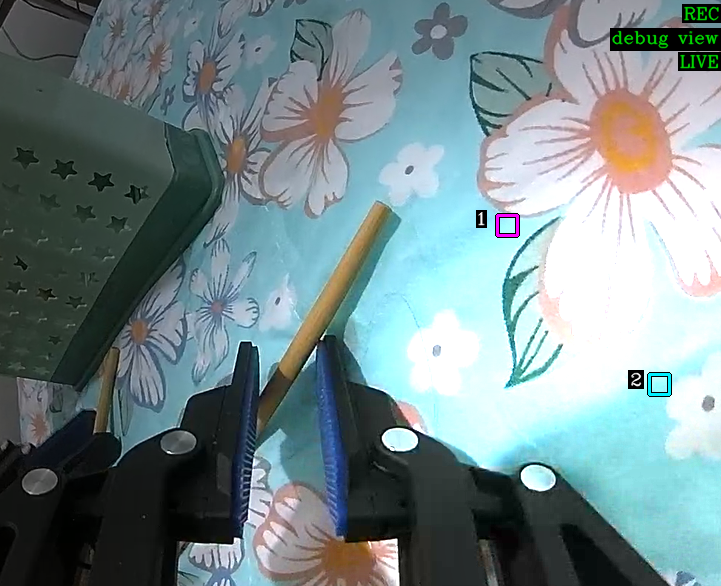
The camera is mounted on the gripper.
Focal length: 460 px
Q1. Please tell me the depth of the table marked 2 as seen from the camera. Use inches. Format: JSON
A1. {"value_in": 2.7}

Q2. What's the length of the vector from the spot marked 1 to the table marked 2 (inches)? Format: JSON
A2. {"value_in": 1.8}

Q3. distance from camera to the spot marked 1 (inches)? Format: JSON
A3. {"value_in": 3.7}

